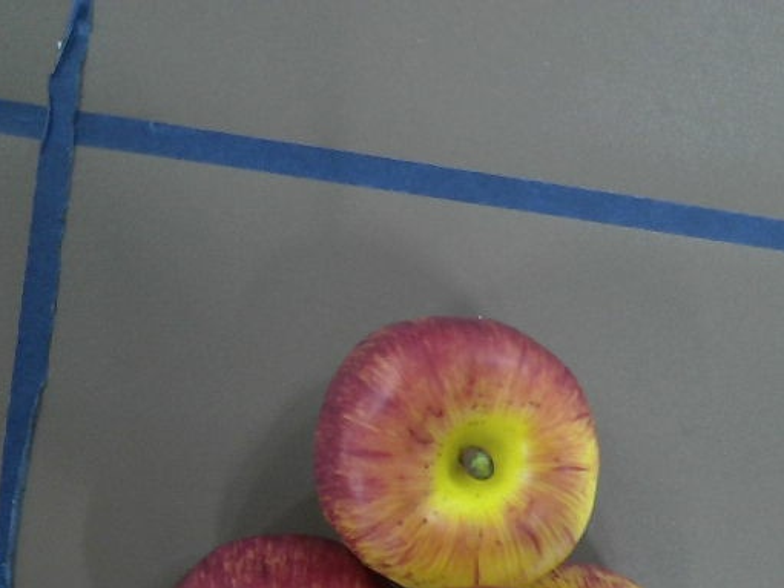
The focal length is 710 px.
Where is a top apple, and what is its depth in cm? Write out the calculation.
Position in the image: (457, 452)
Endpoints: (315, 453), (597, 453)
Size in the image = 597 - 315 = 282 px
Actual size: about 6.6 cm
Depth = focal length * actual size / size in the image = 710 * 6.6 / 282 = 16.6 cm
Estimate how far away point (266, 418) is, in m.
0.21
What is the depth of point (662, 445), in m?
0.22
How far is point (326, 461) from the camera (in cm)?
16.3
